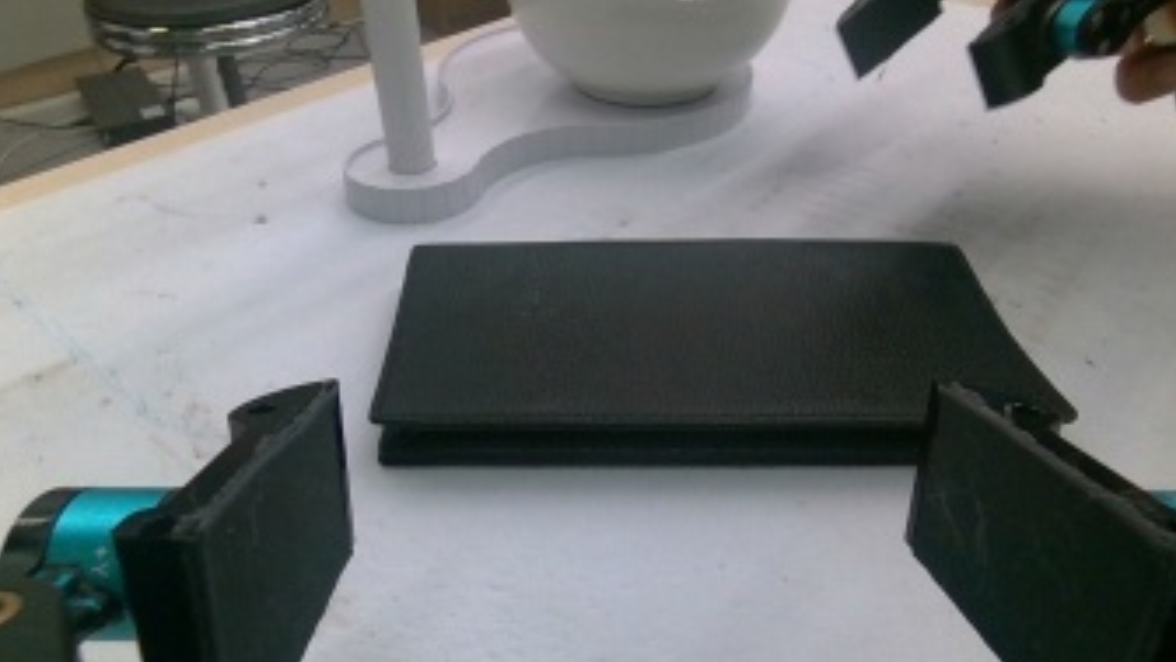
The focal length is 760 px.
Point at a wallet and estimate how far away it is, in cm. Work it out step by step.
Pixel: (715, 352)
Edge pixels: (390, 352), (1023, 352)
Size in the image = 1023 - 390 = 633 px
Real size ≈ 18.7 cm
Depth = focal length × real size / size in the image = 760 × 18.7 / 633 = 22.5 cm
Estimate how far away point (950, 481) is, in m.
0.099
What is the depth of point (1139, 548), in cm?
6.9
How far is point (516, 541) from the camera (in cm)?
19.4
